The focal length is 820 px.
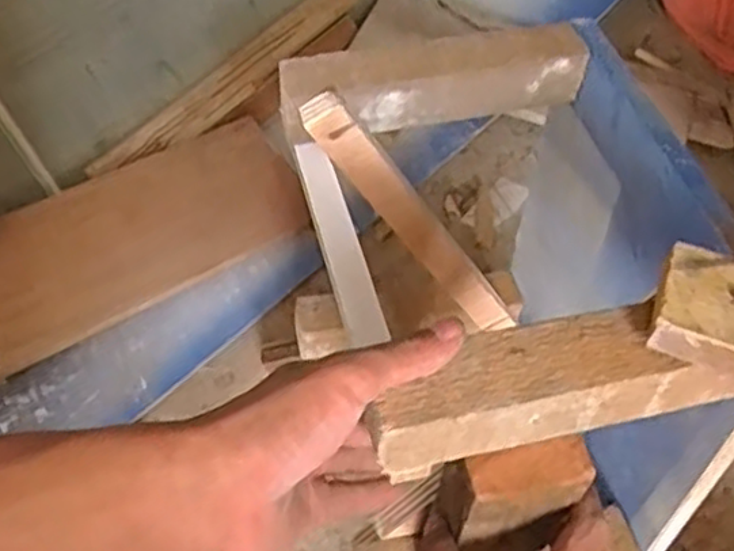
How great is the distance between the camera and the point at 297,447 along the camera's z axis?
31.9 cm

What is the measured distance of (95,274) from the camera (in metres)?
0.777

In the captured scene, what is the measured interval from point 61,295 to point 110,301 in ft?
0.143

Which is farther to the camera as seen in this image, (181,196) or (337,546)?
(181,196)

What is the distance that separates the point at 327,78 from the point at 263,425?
0.267 metres

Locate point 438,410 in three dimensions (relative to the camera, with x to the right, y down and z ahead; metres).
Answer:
(0.031, 0.058, 0.351)

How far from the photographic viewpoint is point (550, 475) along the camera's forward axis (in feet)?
1.252

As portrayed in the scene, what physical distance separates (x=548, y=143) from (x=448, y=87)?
135 mm

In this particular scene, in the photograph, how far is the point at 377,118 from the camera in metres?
0.532

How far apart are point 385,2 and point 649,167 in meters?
0.684

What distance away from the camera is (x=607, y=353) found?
37.3 cm

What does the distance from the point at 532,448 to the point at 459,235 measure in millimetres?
516

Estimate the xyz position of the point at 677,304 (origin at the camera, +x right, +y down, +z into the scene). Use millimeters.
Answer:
(138, 13, 362)

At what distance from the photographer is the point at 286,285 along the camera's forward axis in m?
0.828

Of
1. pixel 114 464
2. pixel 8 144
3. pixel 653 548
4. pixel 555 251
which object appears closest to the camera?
pixel 114 464

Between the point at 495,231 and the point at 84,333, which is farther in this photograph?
the point at 495,231

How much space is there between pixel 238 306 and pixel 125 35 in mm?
335

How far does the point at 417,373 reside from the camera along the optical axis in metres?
0.350

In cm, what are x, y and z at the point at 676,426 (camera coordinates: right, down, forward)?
(18.8, 9.2, 49.5)

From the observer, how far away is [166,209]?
0.842 m

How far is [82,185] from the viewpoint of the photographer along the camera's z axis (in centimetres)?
83.9

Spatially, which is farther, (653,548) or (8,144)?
(8,144)

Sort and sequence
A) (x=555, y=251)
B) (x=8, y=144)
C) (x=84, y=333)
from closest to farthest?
(x=555, y=251)
(x=84, y=333)
(x=8, y=144)
